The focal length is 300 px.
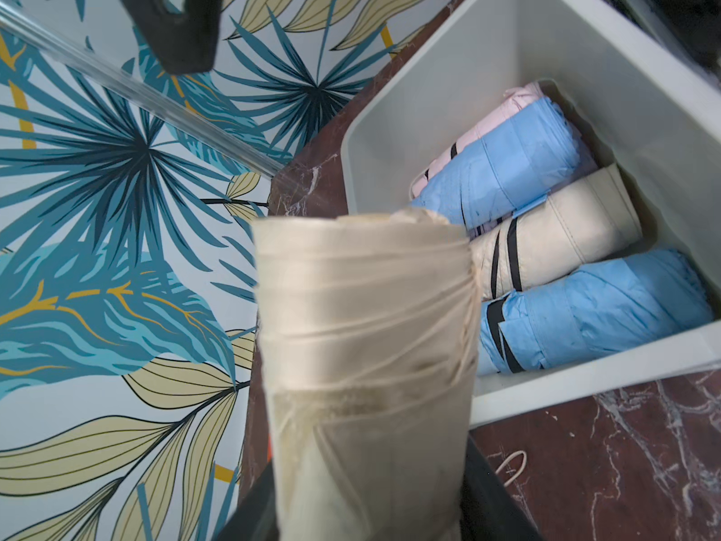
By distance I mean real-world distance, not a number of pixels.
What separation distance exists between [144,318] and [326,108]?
56.6 centimetres

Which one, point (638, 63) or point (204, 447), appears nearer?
point (638, 63)

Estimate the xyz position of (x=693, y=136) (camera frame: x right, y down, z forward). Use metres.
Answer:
(0.154, -0.058, 0.132)

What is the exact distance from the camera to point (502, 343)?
251 millimetres

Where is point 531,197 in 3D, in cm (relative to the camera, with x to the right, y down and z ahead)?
(15.2, -6.0, 26.1)

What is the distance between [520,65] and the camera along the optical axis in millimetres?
256

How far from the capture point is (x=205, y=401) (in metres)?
0.589

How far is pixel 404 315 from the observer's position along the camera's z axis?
57mm

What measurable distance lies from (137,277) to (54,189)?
182 mm

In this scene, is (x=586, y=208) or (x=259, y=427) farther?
(x=259, y=427)

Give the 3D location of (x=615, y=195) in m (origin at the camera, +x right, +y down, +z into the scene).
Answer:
(0.194, -0.053, 0.220)

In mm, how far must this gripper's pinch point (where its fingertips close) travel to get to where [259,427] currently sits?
539

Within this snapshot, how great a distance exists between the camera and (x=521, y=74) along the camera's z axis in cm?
26.2

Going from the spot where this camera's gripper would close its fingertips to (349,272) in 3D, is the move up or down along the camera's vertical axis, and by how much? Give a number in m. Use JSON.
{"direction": "up", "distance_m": 0.050}

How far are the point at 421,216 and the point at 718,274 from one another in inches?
9.14

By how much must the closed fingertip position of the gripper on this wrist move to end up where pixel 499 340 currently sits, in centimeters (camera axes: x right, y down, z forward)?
(11.4, 0.6, 15.7)

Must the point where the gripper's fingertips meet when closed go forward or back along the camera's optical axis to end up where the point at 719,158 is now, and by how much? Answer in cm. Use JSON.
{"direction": "forward", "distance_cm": 2.6}

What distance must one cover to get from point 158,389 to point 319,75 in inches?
25.88

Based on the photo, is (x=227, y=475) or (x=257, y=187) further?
(x=257, y=187)

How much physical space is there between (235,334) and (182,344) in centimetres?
10.2

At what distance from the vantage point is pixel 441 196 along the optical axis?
1.010ft

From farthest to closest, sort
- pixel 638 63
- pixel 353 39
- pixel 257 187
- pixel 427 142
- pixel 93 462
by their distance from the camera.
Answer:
1. pixel 257 187
2. pixel 353 39
3. pixel 93 462
4. pixel 427 142
5. pixel 638 63

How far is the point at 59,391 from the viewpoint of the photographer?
0.466m

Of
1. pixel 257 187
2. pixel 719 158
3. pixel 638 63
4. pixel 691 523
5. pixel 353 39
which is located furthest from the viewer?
pixel 257 187

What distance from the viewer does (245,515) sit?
0.064 m

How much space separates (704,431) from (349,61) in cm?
72.4

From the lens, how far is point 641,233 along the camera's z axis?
217 millimetres
